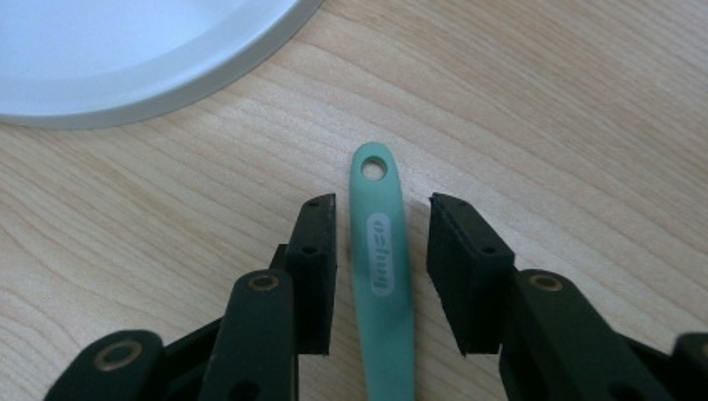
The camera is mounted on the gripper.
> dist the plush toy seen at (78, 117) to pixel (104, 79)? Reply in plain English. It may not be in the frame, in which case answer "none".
none
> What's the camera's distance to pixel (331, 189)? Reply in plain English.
The scene depth at pixel (331, 189) is 11.9 cm.
